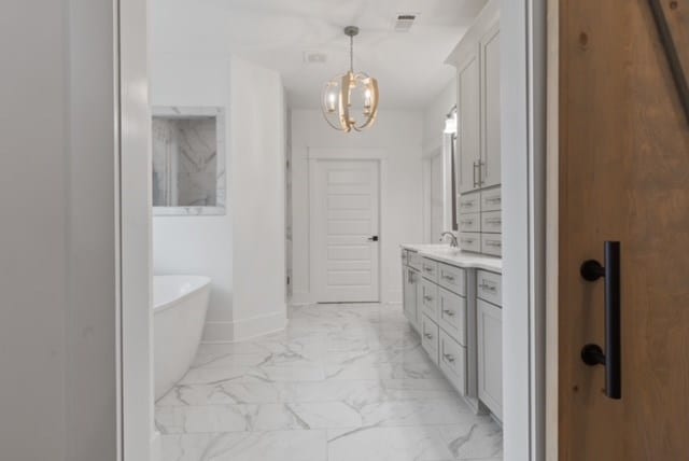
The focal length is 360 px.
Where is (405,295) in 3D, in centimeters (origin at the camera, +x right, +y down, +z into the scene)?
(64, 68, 381)

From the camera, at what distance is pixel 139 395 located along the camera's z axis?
88 cm

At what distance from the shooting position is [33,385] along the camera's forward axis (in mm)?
734

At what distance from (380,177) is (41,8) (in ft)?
15.2

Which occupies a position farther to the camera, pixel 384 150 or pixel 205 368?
pixel 384 150

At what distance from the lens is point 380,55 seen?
348 cm

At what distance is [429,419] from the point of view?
6.68 ft

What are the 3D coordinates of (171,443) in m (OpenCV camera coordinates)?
(-0.86, 1.06, 1.82)

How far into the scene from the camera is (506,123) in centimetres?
92

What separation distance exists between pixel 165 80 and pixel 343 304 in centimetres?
343

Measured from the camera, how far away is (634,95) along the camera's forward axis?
0.78 m

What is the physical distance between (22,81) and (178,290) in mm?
2700

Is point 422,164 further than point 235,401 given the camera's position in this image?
Yes

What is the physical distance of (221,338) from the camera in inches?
138

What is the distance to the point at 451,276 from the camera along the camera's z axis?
2256mm

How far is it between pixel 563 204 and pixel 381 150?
14.8 ft

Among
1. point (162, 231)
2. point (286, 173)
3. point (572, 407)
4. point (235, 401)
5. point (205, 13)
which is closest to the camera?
point (572, 407)

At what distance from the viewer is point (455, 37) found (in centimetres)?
312

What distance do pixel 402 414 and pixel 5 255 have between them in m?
1.97

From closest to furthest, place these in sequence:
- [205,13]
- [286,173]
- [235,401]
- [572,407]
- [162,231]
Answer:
1. [572,407]
2. [235,401]
3. [205,13]
4. [162,231]
5. [286,173]

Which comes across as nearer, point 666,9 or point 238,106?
point 666,9

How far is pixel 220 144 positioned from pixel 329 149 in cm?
184

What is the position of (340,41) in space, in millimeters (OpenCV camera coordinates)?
(-33, -1658, 3199)
